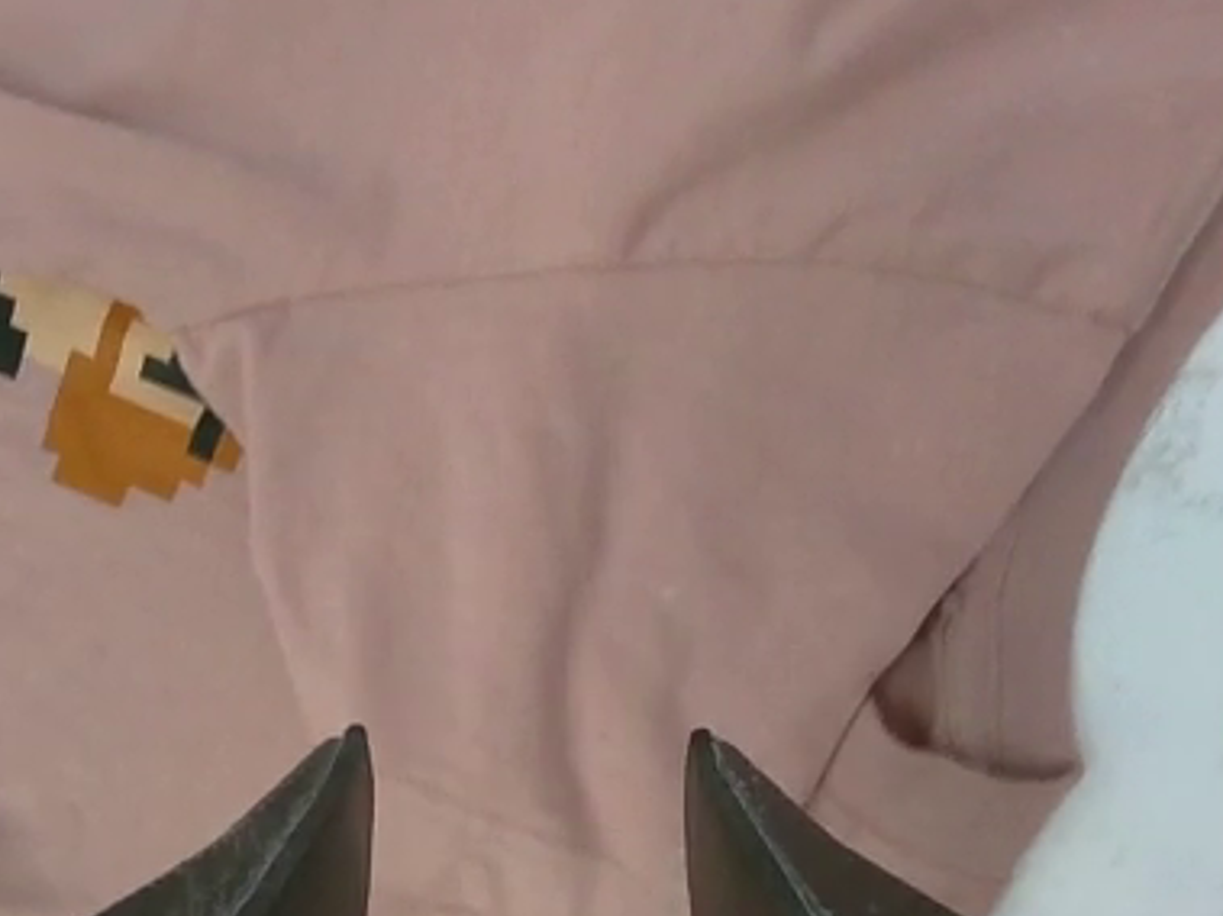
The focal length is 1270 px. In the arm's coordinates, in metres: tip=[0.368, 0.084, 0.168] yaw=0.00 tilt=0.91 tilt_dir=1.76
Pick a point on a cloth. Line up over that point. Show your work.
Cloth: pixel (543, 308)
Going straight down, the gripper lands at: (680, 694)
Gap right in the picture: about -0.032 m
Gap up in the picture: about 0.092 m
Picture right, in the arm's axes = (cos(yaw), sin(yaw)) = (cos(0.00), sin(0.00)) = (1.000, 0.000)
Picture up, in the arm's axes = (-sin(yaw), cos(yaw)) = (0.000, 1.000)
Move = gap right * picture right + gap up * picture up = -0.032 * (1.000, 0.000) + 0.092 * (0.000, 1.000) = (-0.032, 0.092) m
Goal = tip + move = (0.368, 0.084) + (-0.032, 0.092) = (0.336, 0.176) m
Length of the move = sqrt((-0.032)^2 + 0.092^2) = 0.097 m
Lined up already (within 0.02 m)? 0.097 >= 0.02, so no
